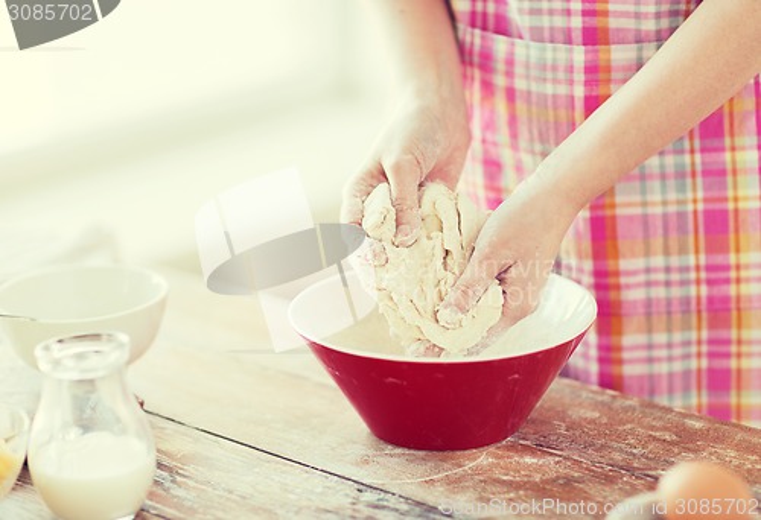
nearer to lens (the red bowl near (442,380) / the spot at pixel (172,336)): The red bowl near (442,380).
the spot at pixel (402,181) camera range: 1.5 meters.
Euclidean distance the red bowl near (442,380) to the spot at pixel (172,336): 0.4 meters.
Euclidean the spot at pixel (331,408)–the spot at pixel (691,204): 0.4 meters.
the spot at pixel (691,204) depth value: 1.7 meters.
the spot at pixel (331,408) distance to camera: 1.6 meters.
